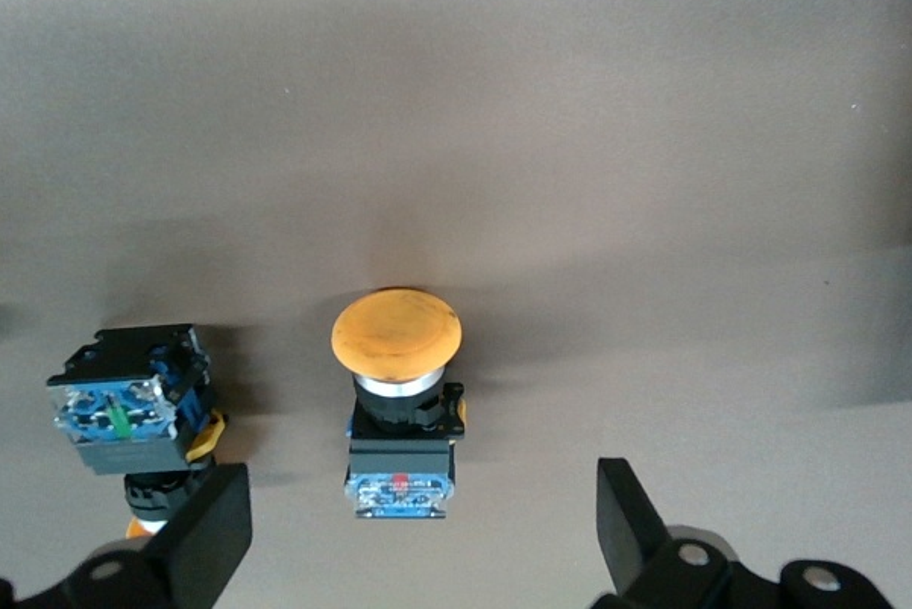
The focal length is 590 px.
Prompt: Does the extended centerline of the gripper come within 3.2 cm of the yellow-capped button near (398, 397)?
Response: Yes.

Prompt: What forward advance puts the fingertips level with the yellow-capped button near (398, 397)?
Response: 14 mm or so.

